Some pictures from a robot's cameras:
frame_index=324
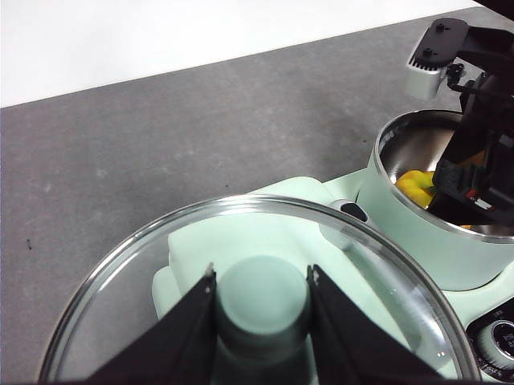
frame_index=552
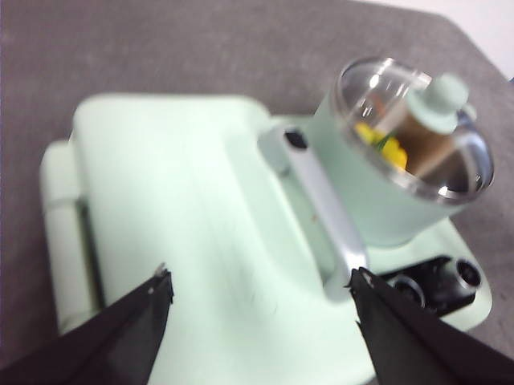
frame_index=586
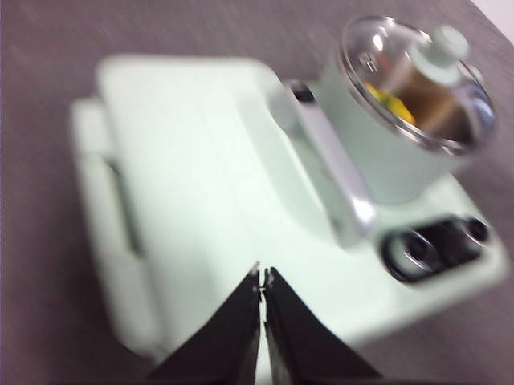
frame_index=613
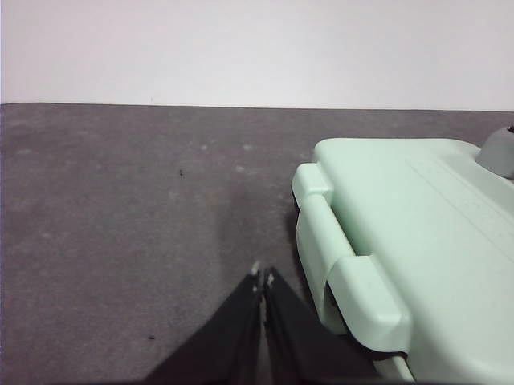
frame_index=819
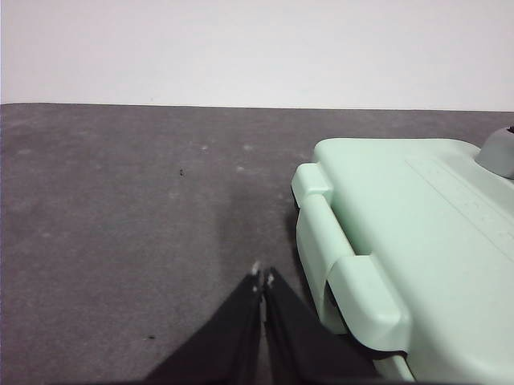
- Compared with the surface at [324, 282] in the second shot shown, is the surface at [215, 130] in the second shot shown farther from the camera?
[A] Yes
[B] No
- A
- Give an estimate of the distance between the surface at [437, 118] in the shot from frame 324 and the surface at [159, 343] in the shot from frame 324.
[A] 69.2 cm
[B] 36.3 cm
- B
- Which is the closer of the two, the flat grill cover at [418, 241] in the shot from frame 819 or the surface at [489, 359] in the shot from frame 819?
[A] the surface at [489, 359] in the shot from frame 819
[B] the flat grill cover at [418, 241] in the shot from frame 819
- A
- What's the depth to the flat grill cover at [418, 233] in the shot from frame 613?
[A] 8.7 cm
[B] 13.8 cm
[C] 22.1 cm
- C
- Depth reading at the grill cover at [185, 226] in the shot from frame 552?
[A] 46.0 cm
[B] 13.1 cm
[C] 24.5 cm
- C
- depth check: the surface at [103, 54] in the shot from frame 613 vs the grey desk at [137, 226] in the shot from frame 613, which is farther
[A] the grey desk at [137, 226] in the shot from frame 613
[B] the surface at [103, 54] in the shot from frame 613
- B
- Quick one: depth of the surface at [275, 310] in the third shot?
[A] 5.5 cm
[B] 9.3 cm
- B
